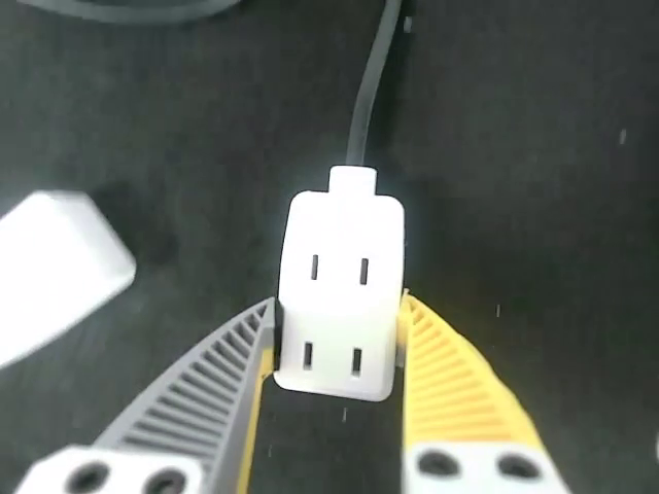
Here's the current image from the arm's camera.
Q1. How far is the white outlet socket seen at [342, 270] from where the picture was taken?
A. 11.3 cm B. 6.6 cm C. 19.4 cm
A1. A

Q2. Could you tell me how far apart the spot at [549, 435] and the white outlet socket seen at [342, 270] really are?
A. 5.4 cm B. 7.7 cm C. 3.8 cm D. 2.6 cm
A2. B

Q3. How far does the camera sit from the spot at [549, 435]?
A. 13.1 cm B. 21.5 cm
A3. A

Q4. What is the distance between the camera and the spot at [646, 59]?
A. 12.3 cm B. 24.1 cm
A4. A

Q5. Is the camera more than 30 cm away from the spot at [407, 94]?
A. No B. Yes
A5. A

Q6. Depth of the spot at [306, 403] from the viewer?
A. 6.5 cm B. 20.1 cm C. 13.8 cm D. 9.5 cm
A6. C

